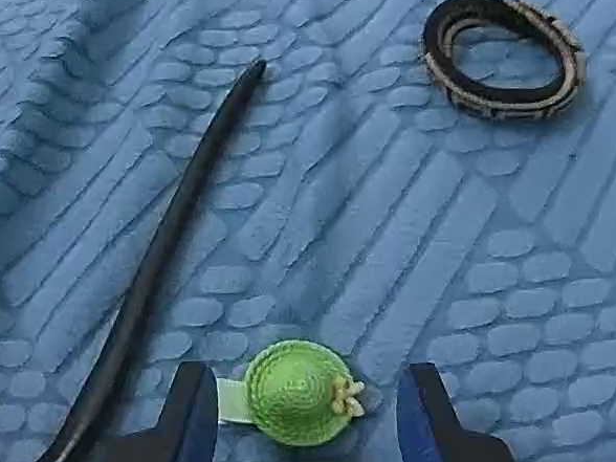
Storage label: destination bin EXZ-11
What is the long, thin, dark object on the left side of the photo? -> It is a slender, slightly curved black item resembling a stick or strap, with a tapered upper end.
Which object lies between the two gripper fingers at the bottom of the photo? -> The green woven hat-shaped item
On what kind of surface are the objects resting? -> They are resting on a blue textured fabric that resembles a quilted bedcover.
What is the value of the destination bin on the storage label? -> EXZ-11
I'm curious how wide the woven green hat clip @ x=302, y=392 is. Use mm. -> 25 mm
